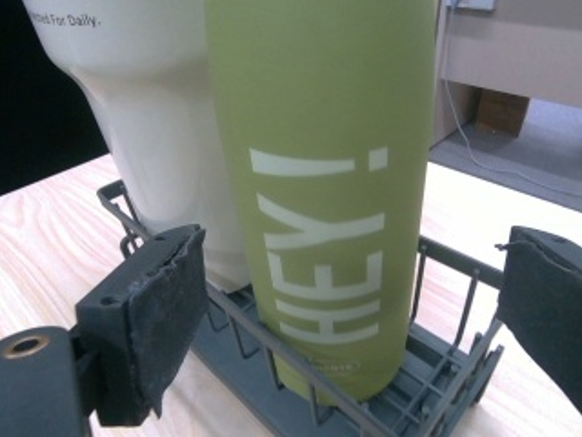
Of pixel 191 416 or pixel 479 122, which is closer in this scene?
pixel 191 416

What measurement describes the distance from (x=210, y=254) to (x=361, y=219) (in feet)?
0.423

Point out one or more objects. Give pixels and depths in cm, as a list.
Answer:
- tumbler [148,117]: 17.6 cm
- green bottle [331,182]: 10.8 cm

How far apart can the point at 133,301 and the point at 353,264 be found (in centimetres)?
7.5

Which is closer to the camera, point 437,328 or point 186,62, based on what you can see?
point 186,62

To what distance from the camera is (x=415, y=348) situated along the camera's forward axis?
0.696 ft

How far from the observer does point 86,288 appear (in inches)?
13.03

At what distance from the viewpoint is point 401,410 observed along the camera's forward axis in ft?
0.637

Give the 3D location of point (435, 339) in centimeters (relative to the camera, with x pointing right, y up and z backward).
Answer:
(8.2, -6.9, -22.0)

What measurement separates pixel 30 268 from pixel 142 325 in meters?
0.353

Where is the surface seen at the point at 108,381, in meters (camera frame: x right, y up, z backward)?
(-0.031, -0.027, -0.068)

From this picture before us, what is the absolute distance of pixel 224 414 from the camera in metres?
0.236

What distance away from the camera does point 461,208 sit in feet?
1.227

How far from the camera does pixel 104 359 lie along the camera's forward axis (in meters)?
0.067

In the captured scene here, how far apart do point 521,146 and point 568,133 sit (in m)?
0.299

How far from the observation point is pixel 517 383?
0.231 metres

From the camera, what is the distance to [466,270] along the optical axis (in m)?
0.179

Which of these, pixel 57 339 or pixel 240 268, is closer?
pixel 57 339
